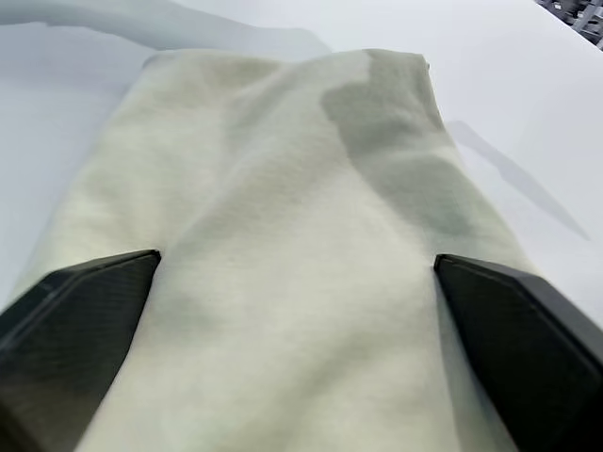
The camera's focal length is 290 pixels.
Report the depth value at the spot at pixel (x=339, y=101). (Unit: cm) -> 11.5 centimeters
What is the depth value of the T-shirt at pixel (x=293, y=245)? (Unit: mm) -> 88 millimeters
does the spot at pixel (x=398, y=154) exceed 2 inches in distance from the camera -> yep
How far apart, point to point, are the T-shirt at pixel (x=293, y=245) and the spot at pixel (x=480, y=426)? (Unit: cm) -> 6.7 centimeters
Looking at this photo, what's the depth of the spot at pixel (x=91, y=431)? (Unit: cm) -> 6.6 centimeters
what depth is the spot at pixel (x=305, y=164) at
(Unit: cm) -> 10.0 centimeters
